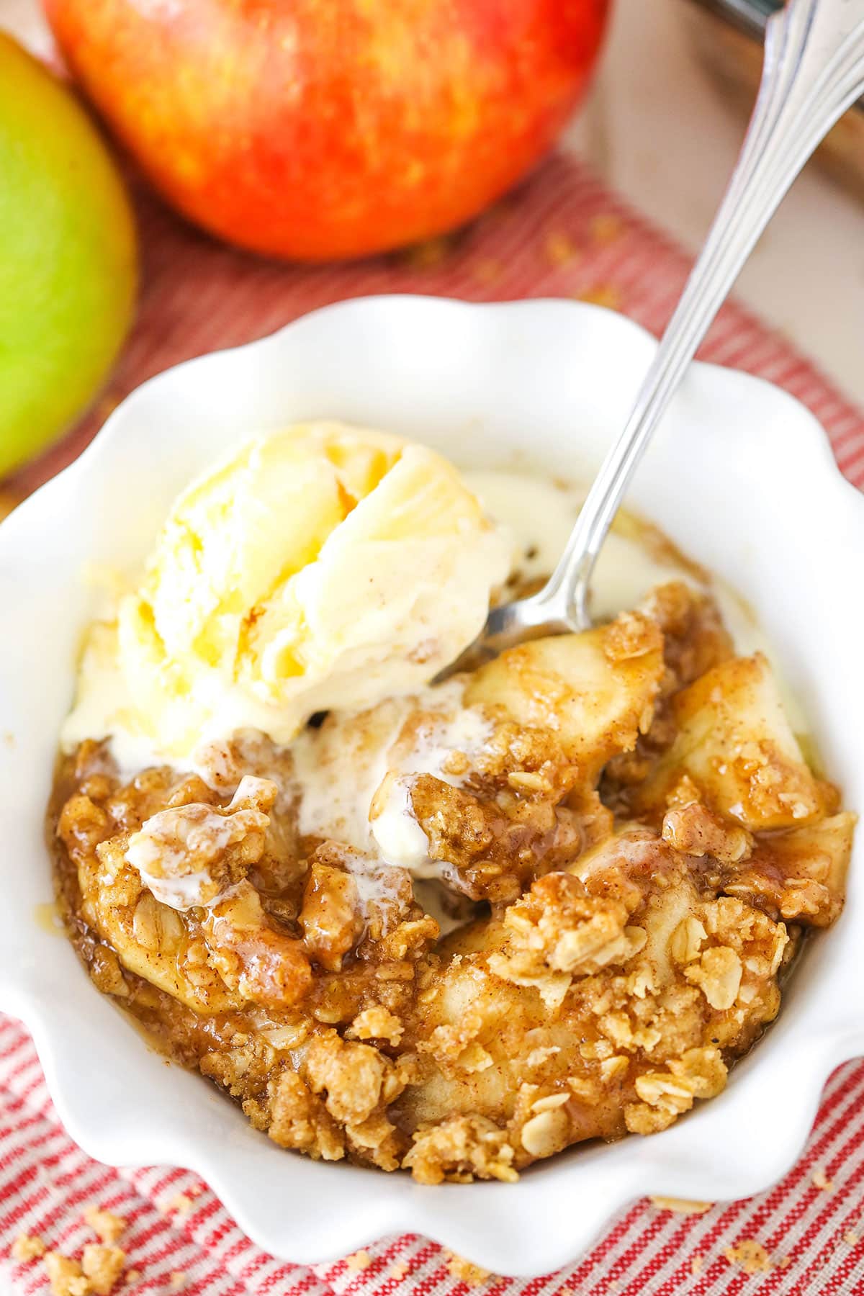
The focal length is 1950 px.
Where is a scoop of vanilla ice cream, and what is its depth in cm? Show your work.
Pixel: (291, 594)
Endpoints: (66, 722), (470, 492)
Size in the image = sqrt((470 - 66)^2 + (722 - 492)^2) = 465 px
Actual size: about 6.0 cm
Depth = focal length * actual size / size in the image = 1950 * 6.0 / 465 = 25.2 cm
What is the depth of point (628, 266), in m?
0.316
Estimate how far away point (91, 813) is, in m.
0.249
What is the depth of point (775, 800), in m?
0.243
